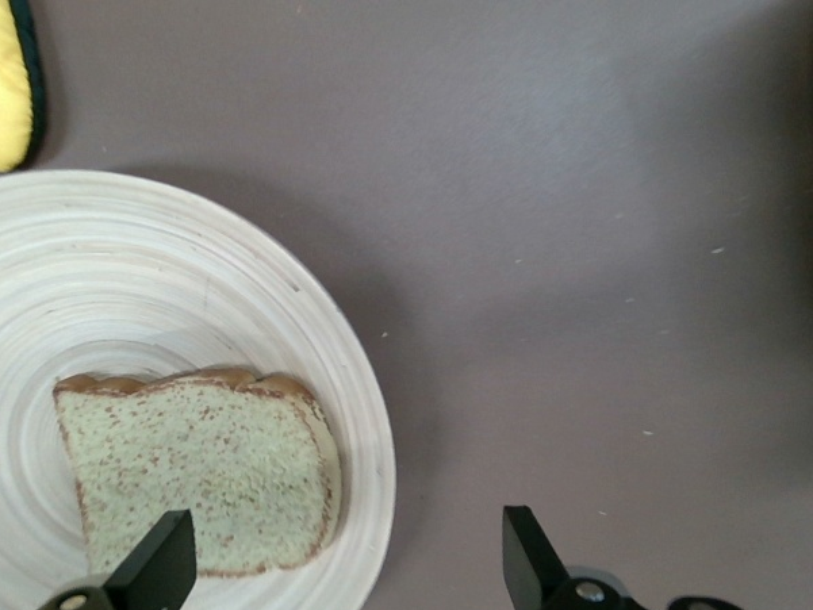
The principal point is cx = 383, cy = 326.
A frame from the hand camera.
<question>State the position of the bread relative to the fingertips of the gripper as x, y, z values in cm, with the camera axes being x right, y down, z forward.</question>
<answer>(-6.6, 0.1, 10.2)</answer>
